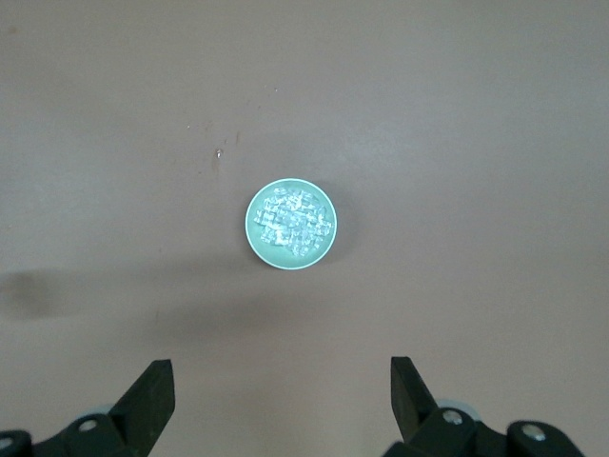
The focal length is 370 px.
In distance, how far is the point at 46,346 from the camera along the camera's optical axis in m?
0.613

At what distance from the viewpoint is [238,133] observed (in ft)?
1.901

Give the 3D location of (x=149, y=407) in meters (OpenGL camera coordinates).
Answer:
(-0.054, -0.061, -0.126)

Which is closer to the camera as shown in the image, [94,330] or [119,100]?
[119,100]

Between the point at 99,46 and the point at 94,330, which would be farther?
the point at 94,330

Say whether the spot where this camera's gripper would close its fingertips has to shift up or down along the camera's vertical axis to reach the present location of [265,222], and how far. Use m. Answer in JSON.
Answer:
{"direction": "up", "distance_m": 0.072}

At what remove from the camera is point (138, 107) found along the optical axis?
574 millimetres

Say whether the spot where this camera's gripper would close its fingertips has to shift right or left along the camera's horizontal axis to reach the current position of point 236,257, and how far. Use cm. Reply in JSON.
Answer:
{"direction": "left", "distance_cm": 10.3}

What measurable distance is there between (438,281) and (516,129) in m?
0.273

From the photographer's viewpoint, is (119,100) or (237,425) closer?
(119,100)

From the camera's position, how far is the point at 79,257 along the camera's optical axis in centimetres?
59.8

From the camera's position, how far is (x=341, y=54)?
22.37 inches

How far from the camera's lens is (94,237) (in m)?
0.595

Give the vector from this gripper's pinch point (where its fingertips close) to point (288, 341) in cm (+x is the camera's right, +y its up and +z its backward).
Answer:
(-1.9, -12.6, -45.2)

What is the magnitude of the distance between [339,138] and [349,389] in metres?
0.420

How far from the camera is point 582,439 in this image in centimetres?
64.0

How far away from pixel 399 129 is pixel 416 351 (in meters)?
0.370

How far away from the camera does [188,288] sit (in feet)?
1.984

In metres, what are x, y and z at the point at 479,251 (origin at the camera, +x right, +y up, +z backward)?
(0.283, -0.036, -0.603)

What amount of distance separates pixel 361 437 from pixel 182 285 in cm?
40.5

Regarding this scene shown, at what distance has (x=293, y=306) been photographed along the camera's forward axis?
60.9 cm

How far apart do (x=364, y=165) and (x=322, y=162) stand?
0.068 m

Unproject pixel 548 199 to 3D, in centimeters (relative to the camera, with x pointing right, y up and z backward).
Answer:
(39.4, 5.0, -59.5)

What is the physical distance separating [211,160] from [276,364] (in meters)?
0.353

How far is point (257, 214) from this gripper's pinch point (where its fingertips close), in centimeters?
41.4
